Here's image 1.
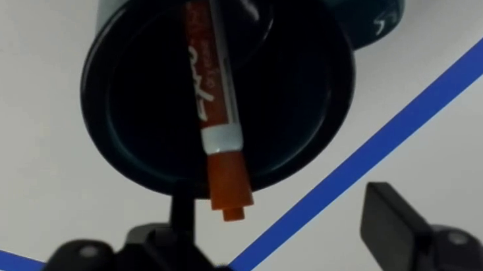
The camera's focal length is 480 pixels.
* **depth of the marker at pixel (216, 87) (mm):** 200
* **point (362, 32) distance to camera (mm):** 187
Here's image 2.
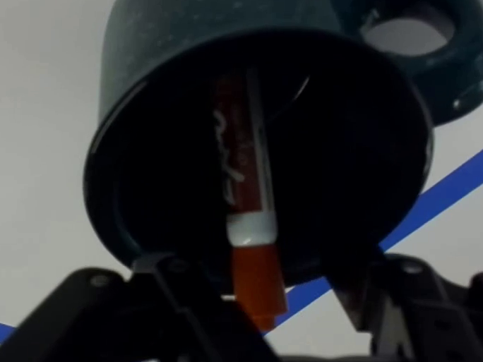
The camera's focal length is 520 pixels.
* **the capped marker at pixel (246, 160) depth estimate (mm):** 174
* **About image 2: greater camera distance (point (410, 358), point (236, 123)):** point (236, 123)
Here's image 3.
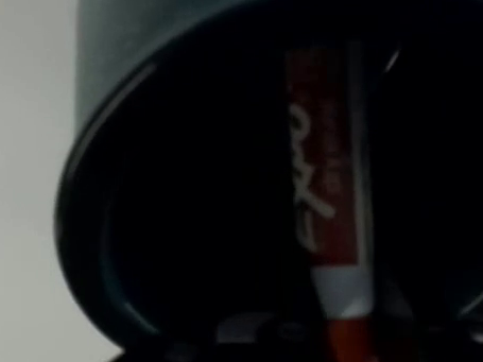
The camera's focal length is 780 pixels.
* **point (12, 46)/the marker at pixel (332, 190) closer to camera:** marker at pixel (332, 190)
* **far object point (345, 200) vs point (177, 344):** point (345, 200)
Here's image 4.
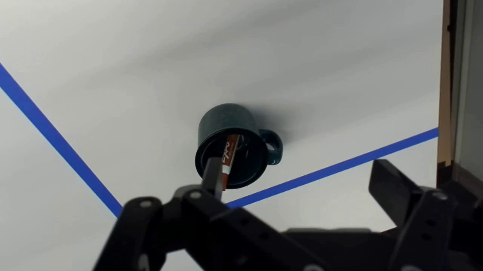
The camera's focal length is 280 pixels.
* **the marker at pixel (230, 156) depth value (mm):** 399
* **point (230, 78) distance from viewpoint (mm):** 414
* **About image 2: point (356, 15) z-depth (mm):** 194
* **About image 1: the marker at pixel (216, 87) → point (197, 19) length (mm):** 30
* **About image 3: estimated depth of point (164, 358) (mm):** 116
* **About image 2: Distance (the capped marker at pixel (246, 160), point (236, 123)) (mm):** 13
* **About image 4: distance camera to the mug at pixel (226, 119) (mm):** 383
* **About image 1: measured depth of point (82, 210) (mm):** 334
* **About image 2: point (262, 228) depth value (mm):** 173
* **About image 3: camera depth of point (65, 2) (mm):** 208
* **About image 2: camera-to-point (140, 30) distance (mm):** 149
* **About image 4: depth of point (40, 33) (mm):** 351
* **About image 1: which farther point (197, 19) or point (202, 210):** point (202, 210)
